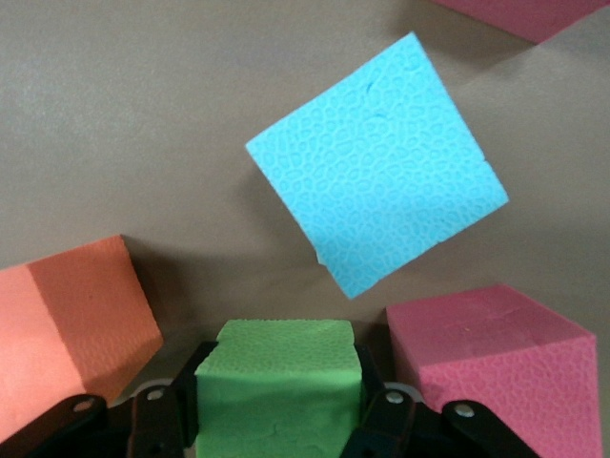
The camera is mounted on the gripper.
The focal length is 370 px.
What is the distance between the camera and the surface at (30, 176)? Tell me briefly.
Along the camera's viewing axis, the surface at (30, 176) is 17.0 centimetres out.
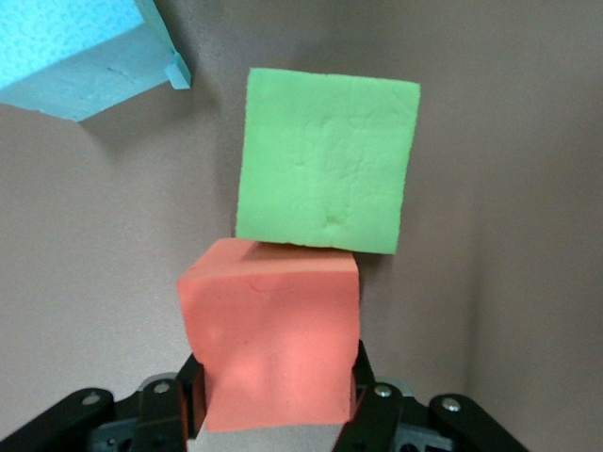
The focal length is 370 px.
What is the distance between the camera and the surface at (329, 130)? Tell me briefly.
Along the camera's viewing axis, the surface at (329, 130) is 12.4 centimetres out.
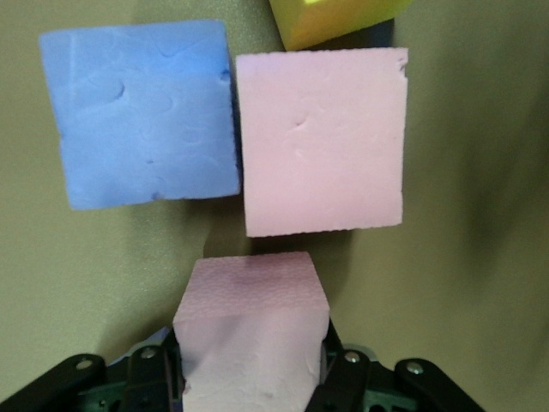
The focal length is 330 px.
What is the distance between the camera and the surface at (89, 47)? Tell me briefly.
Along the camera's viewing axis, the surface at (89, 47) is 10.7 centimetres out.
